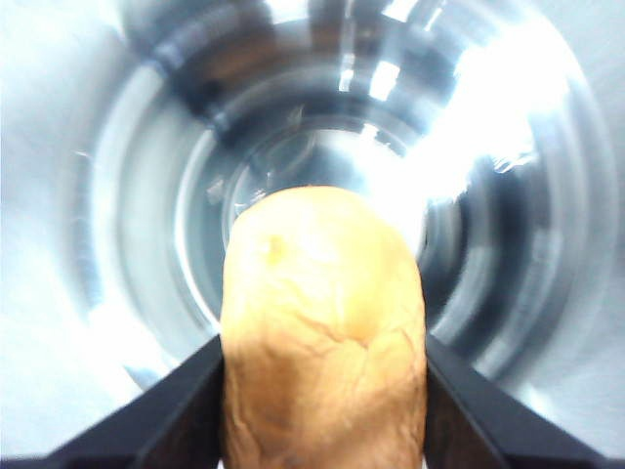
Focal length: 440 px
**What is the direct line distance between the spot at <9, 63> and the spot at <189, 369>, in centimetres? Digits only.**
36.1

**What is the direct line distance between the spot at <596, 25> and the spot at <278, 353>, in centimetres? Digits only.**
35.6

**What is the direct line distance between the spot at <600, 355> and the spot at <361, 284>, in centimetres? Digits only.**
29.7

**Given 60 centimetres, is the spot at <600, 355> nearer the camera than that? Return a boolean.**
True

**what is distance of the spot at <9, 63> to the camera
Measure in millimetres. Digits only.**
340

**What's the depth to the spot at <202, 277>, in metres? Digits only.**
0.299

